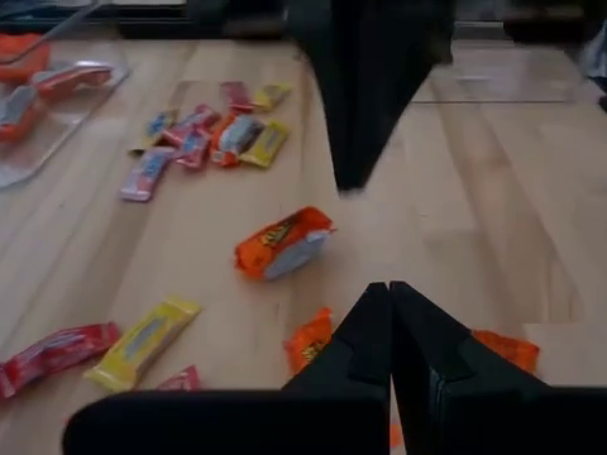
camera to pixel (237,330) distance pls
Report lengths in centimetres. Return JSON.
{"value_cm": 24.6}
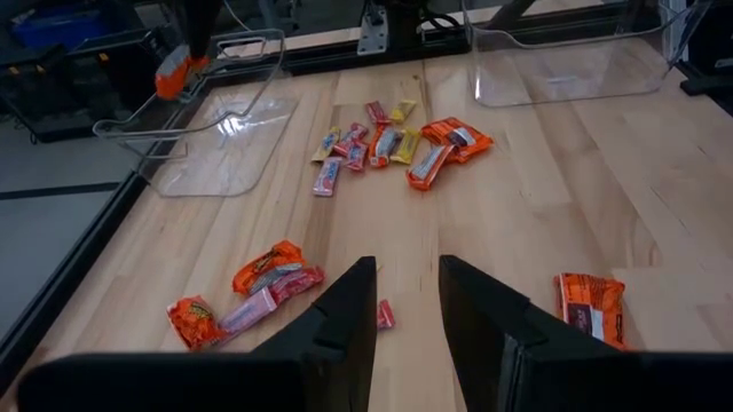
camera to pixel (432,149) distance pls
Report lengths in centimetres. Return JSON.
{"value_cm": 42.7}
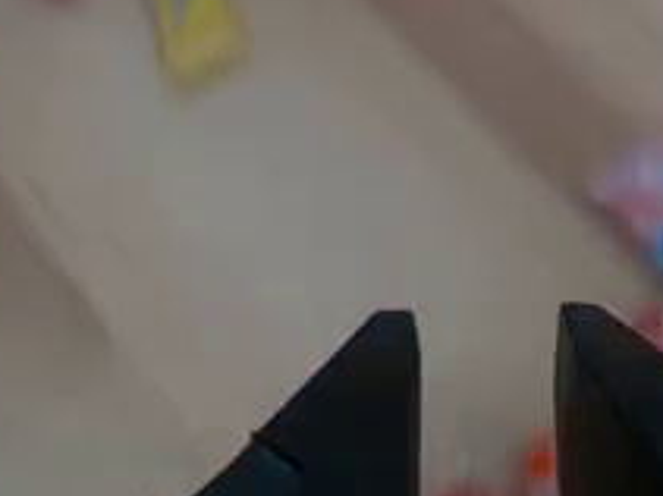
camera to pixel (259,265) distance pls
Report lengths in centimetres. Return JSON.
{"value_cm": 27.2}
